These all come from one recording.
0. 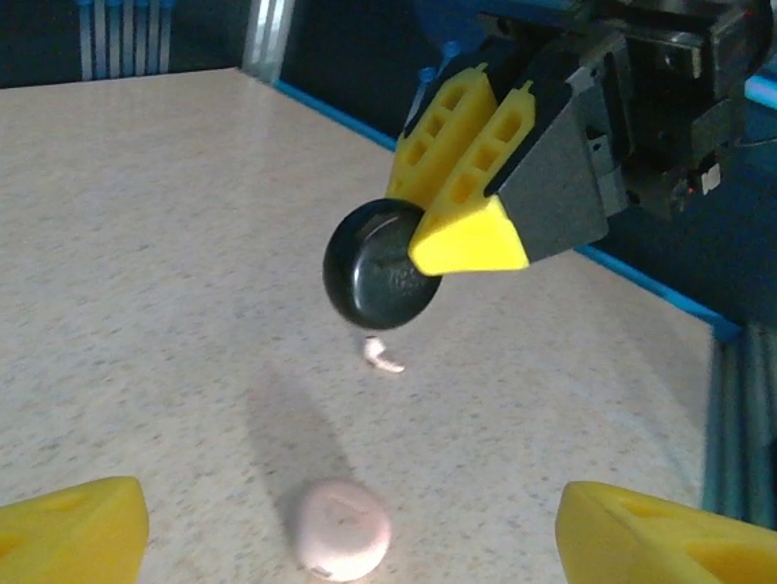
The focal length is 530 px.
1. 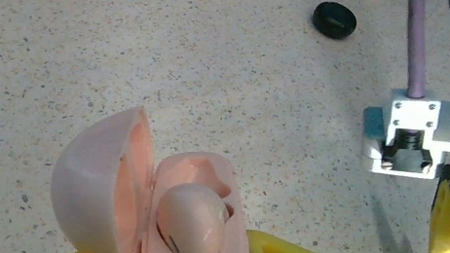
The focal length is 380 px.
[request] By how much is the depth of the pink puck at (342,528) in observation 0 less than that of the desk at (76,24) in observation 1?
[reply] 9.4 centimeters
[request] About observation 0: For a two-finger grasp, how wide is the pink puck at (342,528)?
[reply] 4.8 centimeters
